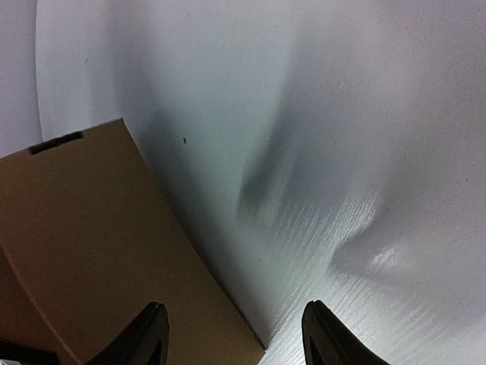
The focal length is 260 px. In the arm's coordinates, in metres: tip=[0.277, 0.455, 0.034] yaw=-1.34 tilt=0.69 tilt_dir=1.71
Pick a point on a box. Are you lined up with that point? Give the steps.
Box: at (95, 247)
Going straight down, the gripper lands at: (283, 268)
Error right in the picture ≈ -0.061 m
Error up in the picture ≈ 0.019 m
Picture right, in the arm's axes = (cos(yaw), sin(yaw)) = (cos(-1.34), sin(-1.34)) = (0.229, -0.973)
Picture up, in the arm's axes = (-sin(yaw), cos(yaw)) = (0.973, 0.229)
Move = error right × picture right + error up × picture up = -0.061 × (0.229, -0.973) + 0.019 × (0.973, 0.229) = (0.005, 0.064) m
Goal = tip + move = (0.277, 0.455) + (0.005, 0.064) = (0.282, 0.519) m
Length of the move = √(0.005² + 0.064²) = 0.064 m
Lined up (within 0.02 m)? 0.064 ≥ 0.02, so no
